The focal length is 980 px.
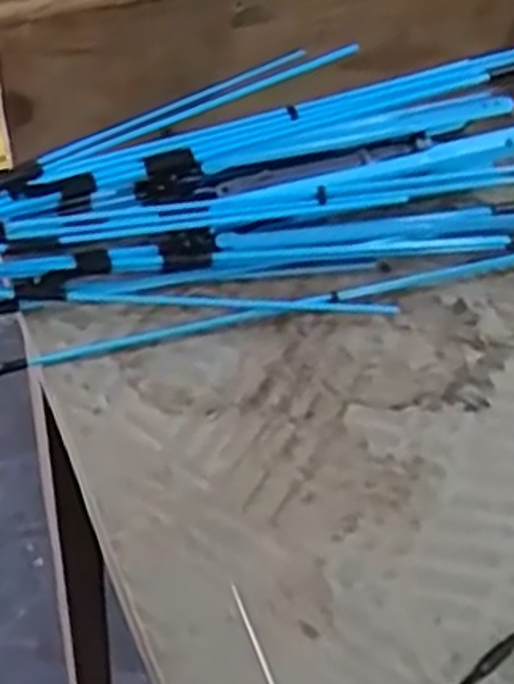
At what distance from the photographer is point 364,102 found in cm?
41.1

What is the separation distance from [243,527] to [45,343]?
10.8cm

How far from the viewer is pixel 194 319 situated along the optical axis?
1.314 feet

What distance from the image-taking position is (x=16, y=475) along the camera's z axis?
1.203 metres

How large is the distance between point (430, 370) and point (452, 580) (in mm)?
87

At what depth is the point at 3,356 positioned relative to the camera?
1.317 metres

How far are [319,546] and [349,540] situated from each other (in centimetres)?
1.1

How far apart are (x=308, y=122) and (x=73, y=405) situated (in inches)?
5.97

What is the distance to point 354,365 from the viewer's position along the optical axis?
0.398 meters

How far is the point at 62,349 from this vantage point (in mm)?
386

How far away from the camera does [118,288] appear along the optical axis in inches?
15.91

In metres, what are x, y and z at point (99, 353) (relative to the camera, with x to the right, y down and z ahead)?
(-0.063, 0.004, 0.388)

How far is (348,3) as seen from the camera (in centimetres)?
44.2

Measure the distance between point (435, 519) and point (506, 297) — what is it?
117 mm

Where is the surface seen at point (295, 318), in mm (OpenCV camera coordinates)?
(15, -11, 408)

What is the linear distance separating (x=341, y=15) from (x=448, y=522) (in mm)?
232

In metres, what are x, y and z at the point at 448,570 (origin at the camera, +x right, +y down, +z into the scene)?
(0.062, 0.073, 0.345)

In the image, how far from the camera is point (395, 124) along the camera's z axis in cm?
42.1
